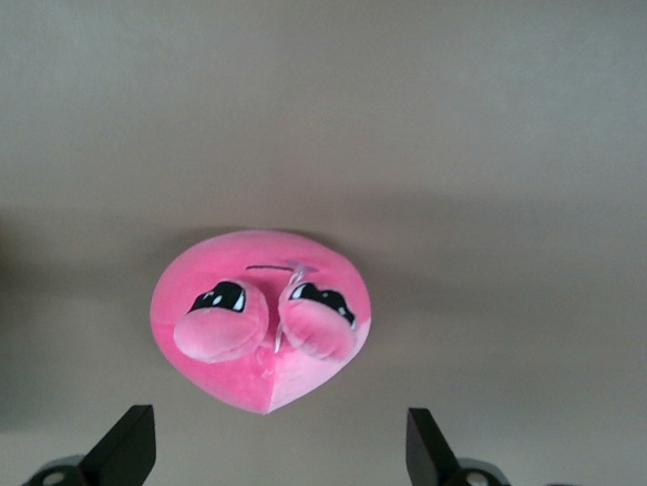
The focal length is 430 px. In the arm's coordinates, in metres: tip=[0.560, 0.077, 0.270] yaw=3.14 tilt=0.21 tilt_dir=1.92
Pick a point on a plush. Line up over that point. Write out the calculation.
Plush: pixel (260, 311)
Where the gripper would land: (282, 308)
Gap right in the picture: about -0.013 m
Gap up in the picture: about 0.000 m
Picture right, in the arm's axes = (cos(yaw), sin(yaw)) = (cos(3.14), sin(3.14)) = (-1.000, 0.002)
Picture up, in the arm's axes = (-sin(yaw), cos(yaw)) = (-0.002, -1.000)
Move = gap right * picture right + gap up * picture up = -0.013 * (-1.000, 0.002) + 0.000 * (-0.002, -1.000) = (0.013, 0.000) m
New position = tip + move = (0.560, 0.077) + (0.013, 0.000) = (0.573, 0.077) m
Length of the move = sqrt(0.013^2 + 0.000^2) = 0.013 m
Lined up already (within 0.02 m)? 0.013 < 0.02, so yes
